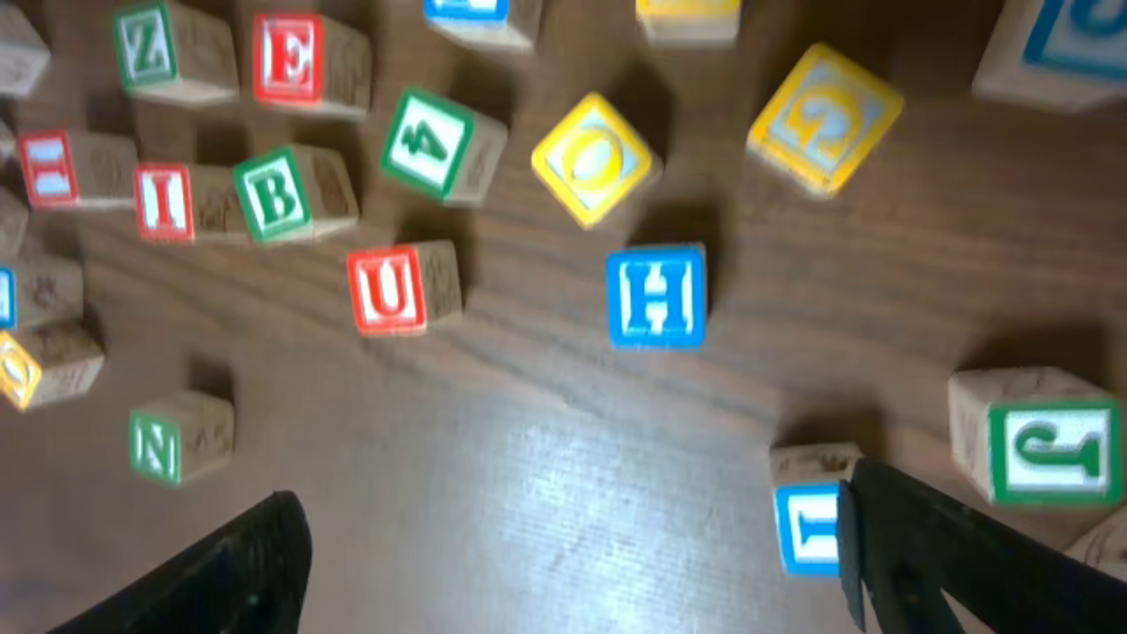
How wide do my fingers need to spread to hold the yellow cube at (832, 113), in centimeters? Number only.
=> 3.0
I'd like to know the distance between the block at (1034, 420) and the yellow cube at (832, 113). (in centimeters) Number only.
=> 10.2
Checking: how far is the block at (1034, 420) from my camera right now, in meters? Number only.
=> 0.156
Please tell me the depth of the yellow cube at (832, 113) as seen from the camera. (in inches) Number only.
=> 6.2
